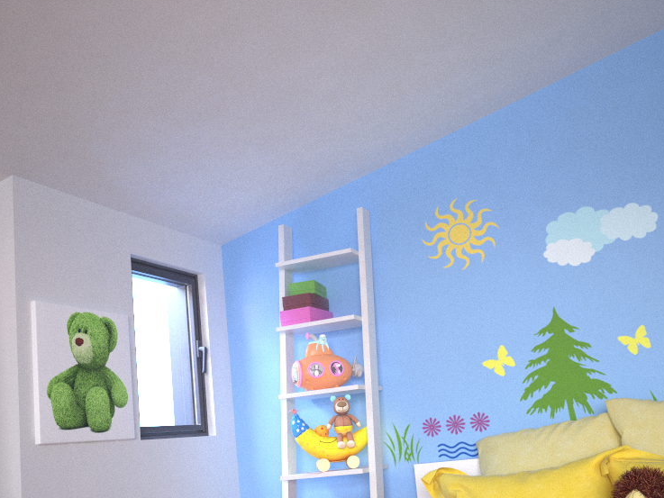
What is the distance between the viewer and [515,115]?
3163mm

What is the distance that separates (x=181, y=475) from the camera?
302 cm

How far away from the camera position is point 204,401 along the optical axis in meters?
3.33

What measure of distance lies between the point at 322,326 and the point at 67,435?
106cm

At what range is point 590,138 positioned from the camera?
3025 millimetres

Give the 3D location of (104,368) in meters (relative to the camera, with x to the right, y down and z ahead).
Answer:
(-0.77, 0.41, 2.72)

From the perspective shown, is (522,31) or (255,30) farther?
(522,31)

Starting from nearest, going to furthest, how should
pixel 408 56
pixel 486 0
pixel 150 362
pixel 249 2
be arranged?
pixel 249 2
pixel 486 0
pixel 408 56
pixel 150 362

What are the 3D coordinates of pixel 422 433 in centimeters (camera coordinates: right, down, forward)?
(36, 72, 308)

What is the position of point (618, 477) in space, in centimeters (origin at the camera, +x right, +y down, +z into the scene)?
(82, 65, 222)

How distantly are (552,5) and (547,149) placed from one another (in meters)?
0.64

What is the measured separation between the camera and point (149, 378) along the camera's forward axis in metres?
3.06

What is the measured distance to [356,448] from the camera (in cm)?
297

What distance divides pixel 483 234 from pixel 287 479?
1.21 m

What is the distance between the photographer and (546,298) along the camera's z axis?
2982mm

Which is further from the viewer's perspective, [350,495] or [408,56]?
[350,495]

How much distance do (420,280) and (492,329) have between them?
0.36 m

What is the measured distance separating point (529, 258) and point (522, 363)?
1.33ft

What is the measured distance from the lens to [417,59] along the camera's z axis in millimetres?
2652

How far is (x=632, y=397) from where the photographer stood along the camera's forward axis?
9.16 ft

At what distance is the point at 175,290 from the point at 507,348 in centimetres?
138

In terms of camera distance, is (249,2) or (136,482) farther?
(136,482)

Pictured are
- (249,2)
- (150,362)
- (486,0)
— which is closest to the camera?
(249,2)
